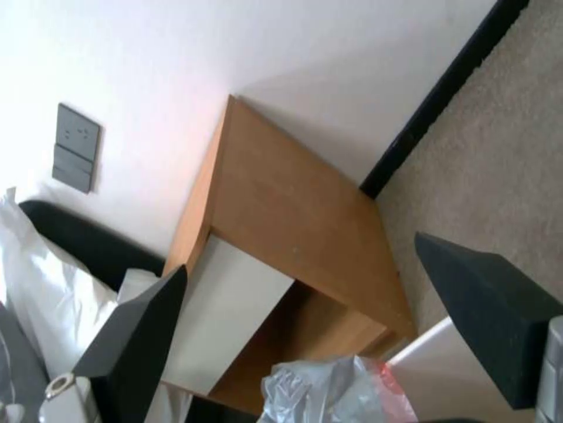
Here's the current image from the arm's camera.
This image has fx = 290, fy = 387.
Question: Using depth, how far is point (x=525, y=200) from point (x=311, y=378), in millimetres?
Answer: 430 millimeters

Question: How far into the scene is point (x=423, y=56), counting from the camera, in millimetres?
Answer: 598 millimeters

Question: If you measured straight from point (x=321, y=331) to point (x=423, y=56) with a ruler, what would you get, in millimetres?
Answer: 518 millimeters

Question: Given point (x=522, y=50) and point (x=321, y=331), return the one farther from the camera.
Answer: Point (x=321, y=331)

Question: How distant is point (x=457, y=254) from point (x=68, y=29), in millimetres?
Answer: 731 millimeters

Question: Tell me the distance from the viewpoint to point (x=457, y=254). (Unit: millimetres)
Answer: 102 millimeters

